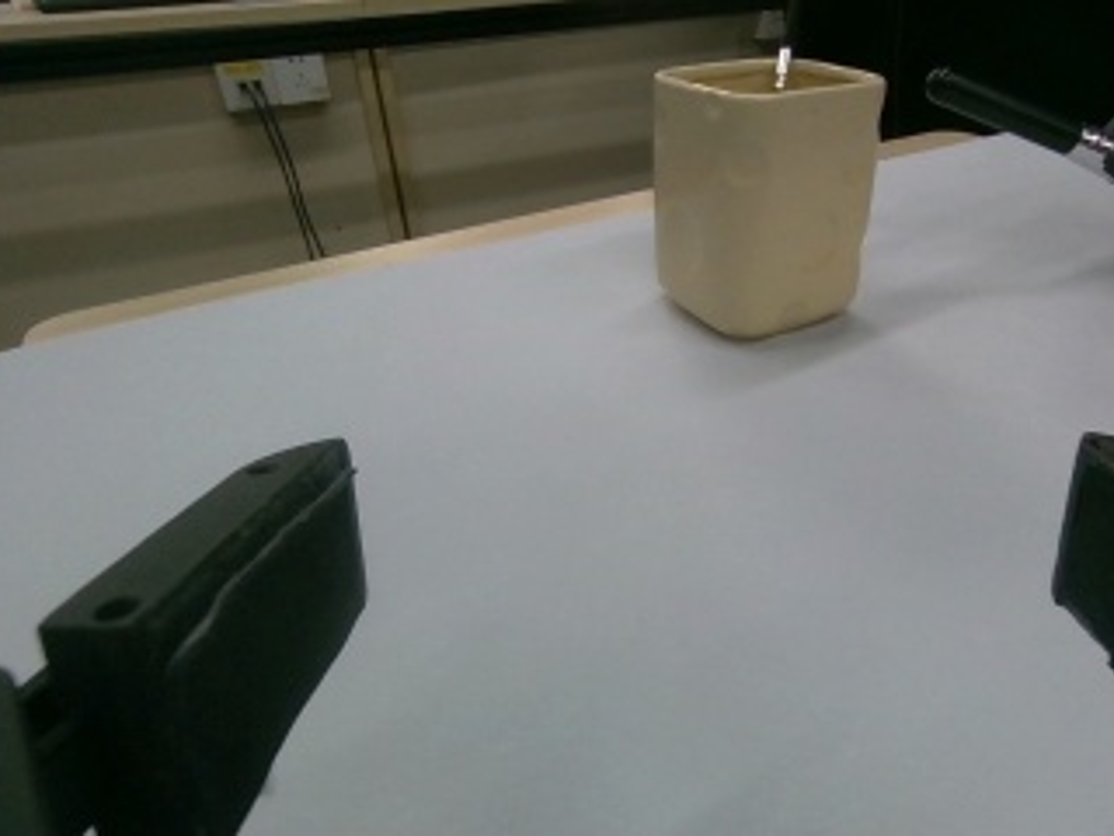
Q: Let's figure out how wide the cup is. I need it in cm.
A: 9.5 centimeters
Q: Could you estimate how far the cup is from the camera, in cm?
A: 29.7 centimeters
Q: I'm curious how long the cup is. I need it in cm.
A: 13.6 centimeters
